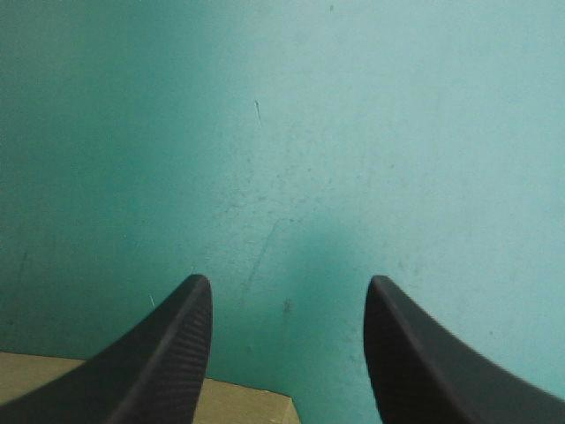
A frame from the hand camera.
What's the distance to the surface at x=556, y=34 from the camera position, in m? Roughly 0.307 m from the viewpoint.
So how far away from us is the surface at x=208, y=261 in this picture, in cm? Roughly 31.0 cm from the viewpoint.
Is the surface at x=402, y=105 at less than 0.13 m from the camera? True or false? false
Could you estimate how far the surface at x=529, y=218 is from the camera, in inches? Close to 11.6 in.
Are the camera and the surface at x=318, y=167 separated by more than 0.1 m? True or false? true
